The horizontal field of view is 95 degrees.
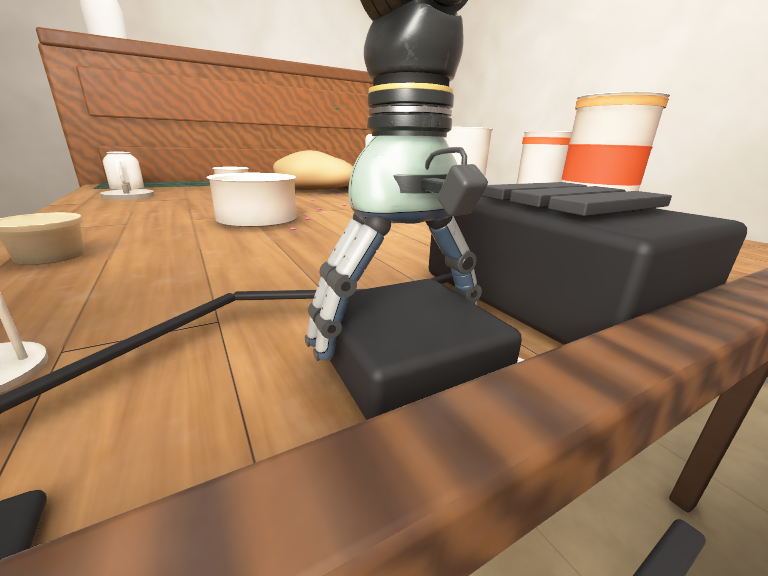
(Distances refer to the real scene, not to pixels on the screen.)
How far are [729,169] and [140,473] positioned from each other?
215.0 centimetres

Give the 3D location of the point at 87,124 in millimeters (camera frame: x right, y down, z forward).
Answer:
(-1092, -602, 1284)

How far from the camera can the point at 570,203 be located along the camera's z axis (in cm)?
33.2

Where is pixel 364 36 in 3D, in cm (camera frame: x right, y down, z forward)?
(-14.7, -190.1, 263.4)

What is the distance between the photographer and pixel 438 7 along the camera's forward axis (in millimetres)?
207

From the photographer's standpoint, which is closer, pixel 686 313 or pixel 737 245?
pixel 686 313

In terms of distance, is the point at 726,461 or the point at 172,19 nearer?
the point at 726,461

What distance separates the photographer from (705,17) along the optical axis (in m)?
1.472

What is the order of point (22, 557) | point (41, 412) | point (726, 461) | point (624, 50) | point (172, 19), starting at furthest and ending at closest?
point (172, 19), point (624, 50), point (726, 461), point (41, 412), point (22, 557)

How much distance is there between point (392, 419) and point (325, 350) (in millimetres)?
105

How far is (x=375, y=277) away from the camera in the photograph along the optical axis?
20.13 inches

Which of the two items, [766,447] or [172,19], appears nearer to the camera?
[766,447]

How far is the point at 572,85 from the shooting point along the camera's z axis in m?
1.994

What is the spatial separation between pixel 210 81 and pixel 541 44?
1911mm

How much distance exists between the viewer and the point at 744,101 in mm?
1413

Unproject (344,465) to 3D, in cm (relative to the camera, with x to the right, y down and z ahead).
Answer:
(-1.6, 7.3, 14.4)

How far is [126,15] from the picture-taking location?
6.499 ft

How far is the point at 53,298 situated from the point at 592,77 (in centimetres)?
242.1

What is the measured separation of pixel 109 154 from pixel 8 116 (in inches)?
54.60

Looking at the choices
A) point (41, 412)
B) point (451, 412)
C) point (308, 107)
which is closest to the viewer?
point (451, 412)

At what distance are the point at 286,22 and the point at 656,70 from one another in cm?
221.5

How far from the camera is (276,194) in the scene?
0.769 m

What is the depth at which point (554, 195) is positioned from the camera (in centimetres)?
36.9
